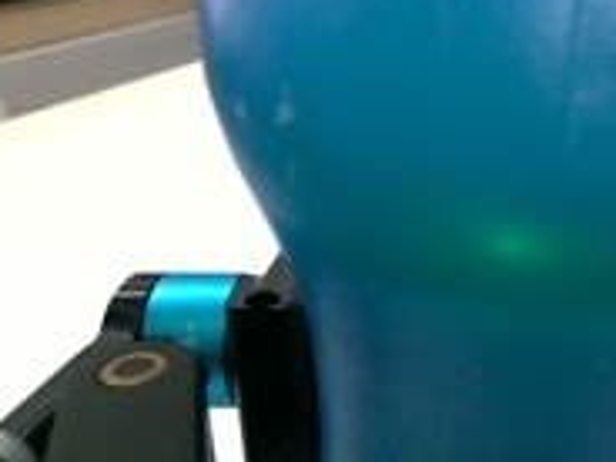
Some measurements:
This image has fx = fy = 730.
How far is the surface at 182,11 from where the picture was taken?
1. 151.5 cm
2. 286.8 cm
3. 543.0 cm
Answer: 2
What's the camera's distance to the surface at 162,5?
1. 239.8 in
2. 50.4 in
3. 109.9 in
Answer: 3
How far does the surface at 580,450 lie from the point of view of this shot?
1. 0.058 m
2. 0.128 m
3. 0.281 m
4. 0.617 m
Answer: 1
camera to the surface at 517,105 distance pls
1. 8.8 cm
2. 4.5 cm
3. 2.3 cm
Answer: 2
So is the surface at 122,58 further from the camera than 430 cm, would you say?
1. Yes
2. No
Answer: 2
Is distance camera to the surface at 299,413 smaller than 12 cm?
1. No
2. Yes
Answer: 2
